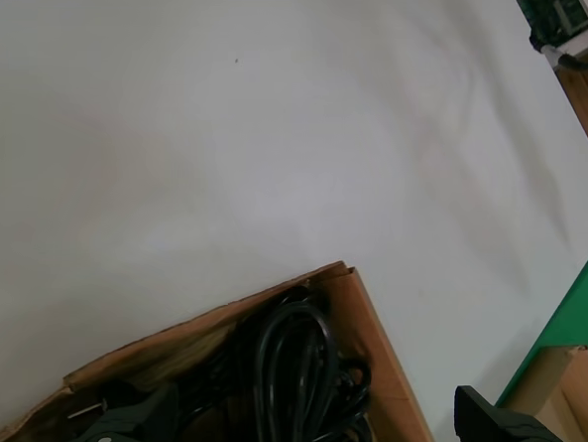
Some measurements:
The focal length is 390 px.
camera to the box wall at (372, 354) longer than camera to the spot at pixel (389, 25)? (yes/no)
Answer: no
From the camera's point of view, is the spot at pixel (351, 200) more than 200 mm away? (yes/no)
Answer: yes
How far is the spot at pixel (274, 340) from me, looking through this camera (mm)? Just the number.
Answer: 227
